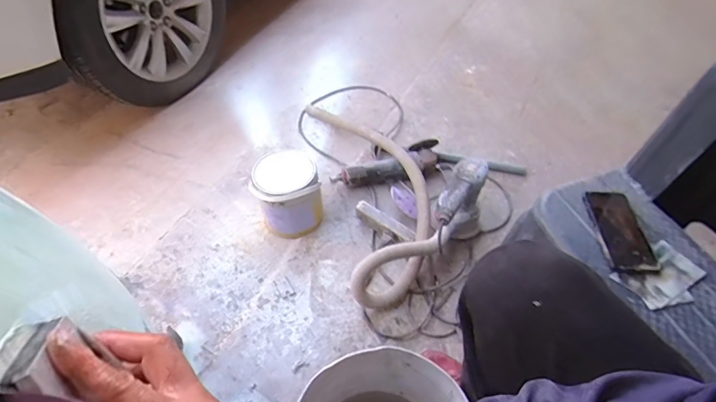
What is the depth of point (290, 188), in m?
1.048
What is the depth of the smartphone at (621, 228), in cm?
72.5
